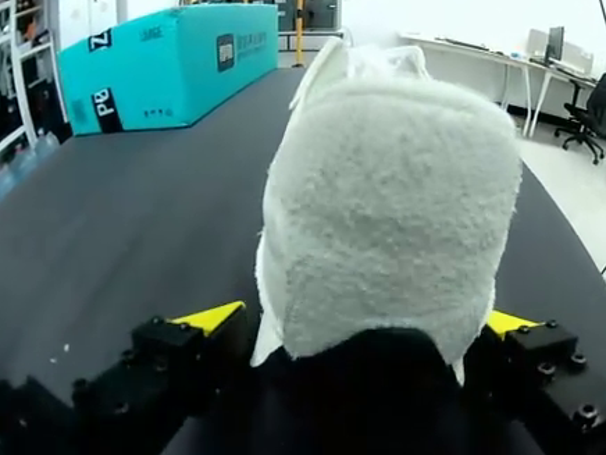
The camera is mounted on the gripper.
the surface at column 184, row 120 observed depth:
339 mm
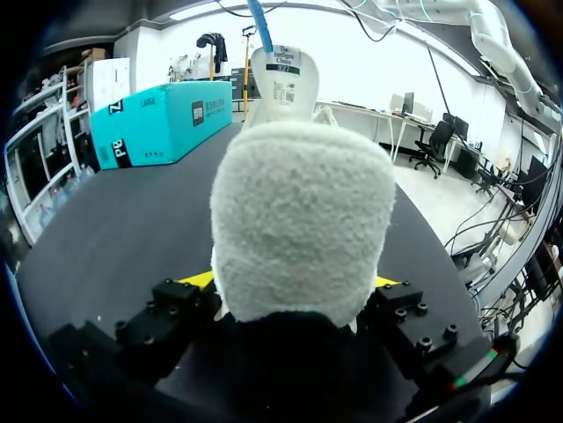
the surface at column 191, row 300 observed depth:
65 mm
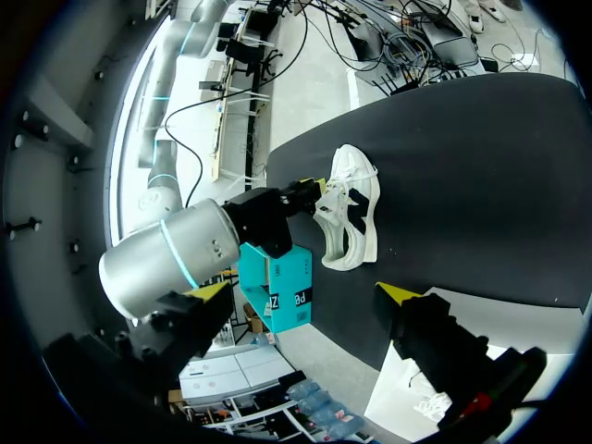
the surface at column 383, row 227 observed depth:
404 mm
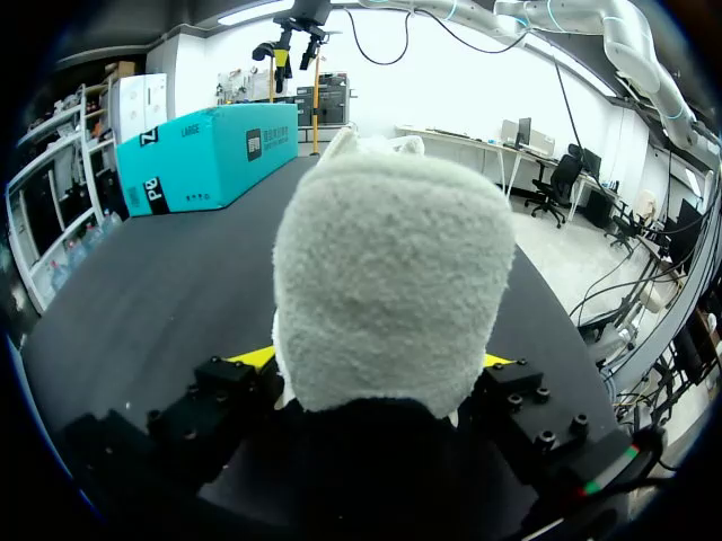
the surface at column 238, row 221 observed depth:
272 mm
